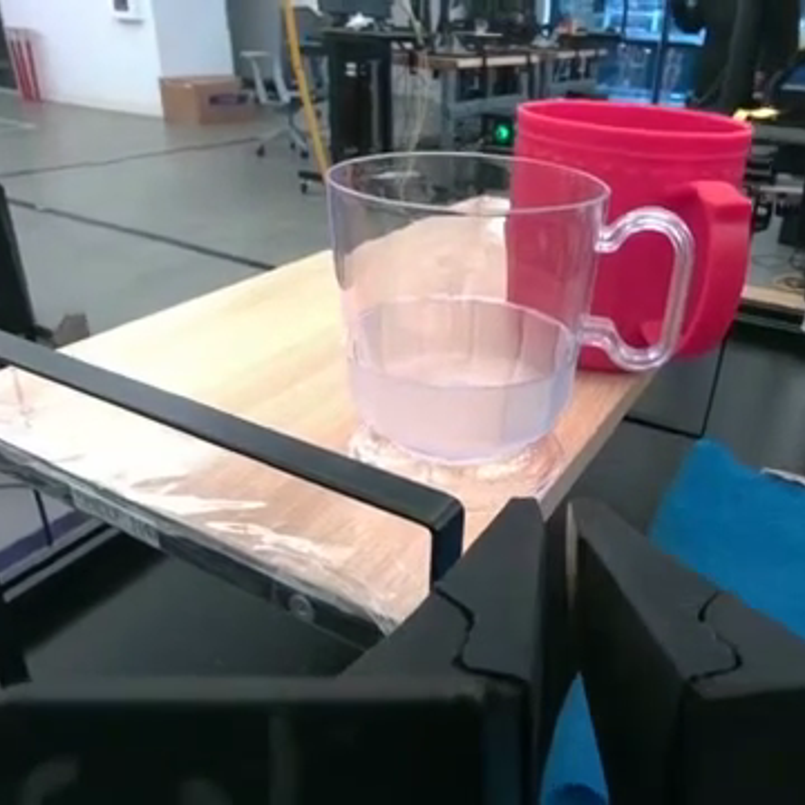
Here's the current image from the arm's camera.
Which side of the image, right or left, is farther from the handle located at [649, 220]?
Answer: Left.
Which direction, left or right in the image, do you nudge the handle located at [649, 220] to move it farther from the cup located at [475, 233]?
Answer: Right.
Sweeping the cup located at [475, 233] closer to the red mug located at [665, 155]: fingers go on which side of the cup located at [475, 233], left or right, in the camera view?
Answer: Left.
